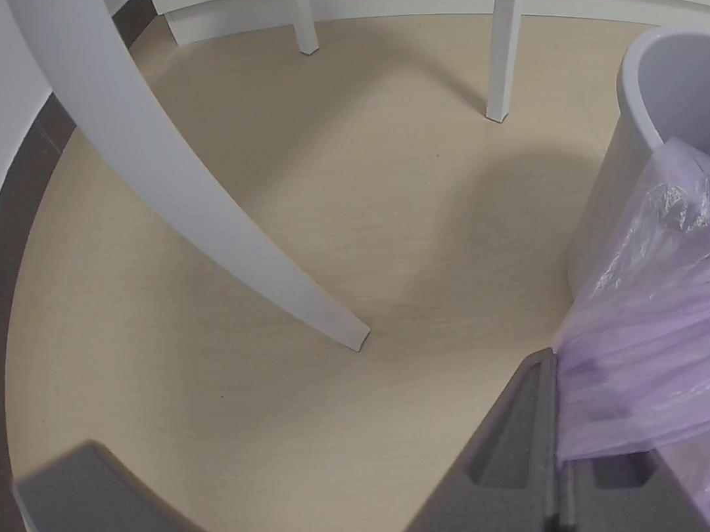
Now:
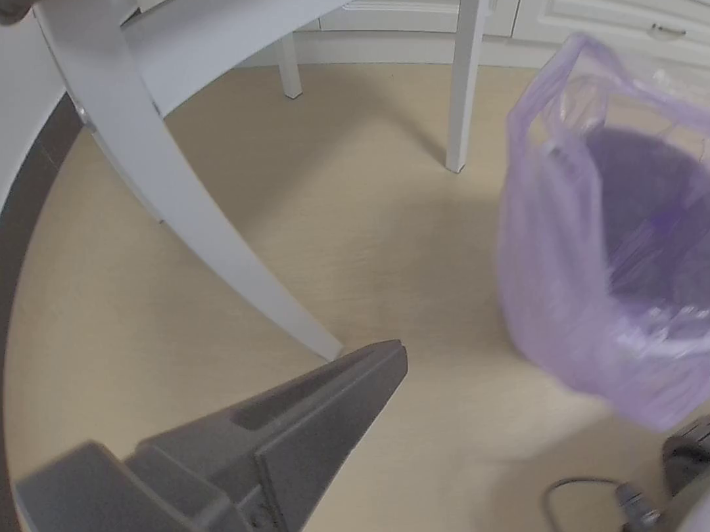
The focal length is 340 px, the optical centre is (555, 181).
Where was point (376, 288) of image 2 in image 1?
[409, 257]
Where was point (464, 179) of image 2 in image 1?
[509, 129]
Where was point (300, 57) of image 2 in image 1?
[316, 13]
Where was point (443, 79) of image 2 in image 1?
[479, 26]
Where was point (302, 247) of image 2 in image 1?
[319, 211]
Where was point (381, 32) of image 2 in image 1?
out of view
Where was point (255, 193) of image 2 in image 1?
[266, 154]
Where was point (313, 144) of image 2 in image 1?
[332, 99]
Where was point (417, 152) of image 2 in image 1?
[453, 101]
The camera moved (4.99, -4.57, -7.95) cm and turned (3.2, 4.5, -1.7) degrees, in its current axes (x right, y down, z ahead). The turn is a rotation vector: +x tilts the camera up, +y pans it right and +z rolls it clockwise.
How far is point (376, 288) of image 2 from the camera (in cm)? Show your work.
Same point in image 1: (409, 257)
Lens distortion: too large to triangulate
Depth ≈ 39.8 cm
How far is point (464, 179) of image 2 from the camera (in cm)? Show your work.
Same point in image 1: (509, 129)
Lens distortion: small
Corrected for the turn = (509, 129) rotated by (-3.2, -4.5, 1.7) degrees = (483, 146)
Parallax in y = 146 - 179 = -33 px
Pixels from centre = 146 - 181 = -35 px
Depth = (focal length × move down - pixels from centre × move ahead) / parallax = (340 × (-4.57) - (-35) × (-7.95)) / (-33) = (-1553.8 - 278.25) / (-33) = -1832.05 / (-33) = 55.5 cm
